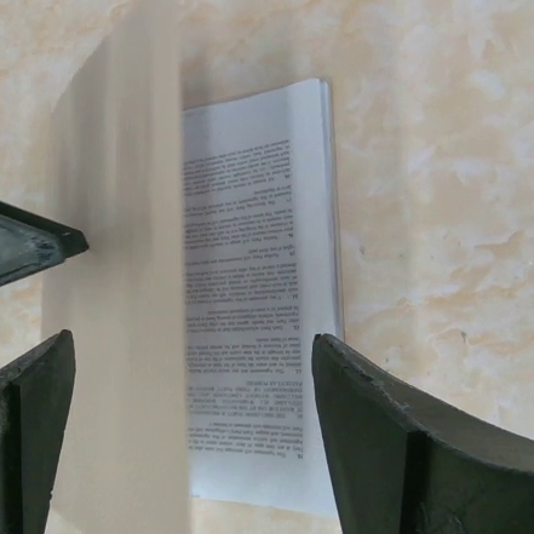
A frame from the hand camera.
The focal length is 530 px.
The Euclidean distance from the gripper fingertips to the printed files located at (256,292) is 9.4 inches.
